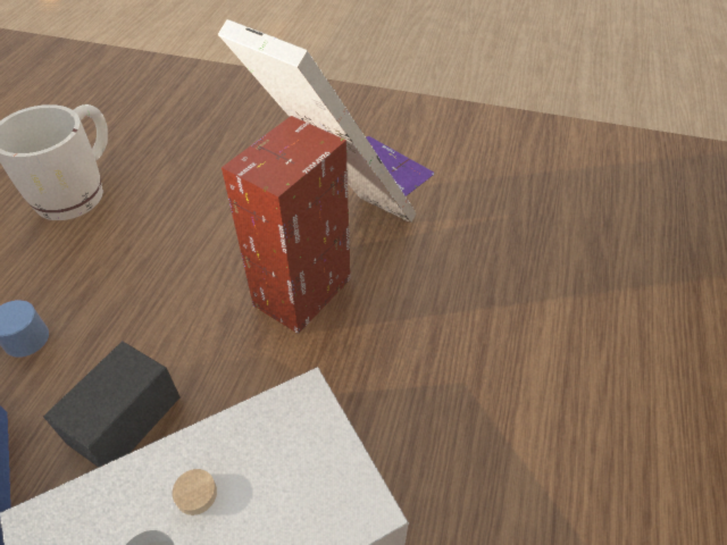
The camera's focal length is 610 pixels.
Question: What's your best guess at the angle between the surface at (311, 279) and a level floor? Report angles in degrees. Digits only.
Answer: 90

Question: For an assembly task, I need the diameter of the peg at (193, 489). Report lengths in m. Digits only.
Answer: 0.023

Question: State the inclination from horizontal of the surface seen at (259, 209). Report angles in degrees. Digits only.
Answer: 90

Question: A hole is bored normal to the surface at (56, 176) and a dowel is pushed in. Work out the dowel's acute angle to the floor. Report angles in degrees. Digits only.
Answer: 2

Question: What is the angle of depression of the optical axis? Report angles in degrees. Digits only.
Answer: 49

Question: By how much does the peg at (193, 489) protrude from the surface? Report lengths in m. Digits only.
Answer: 0.008

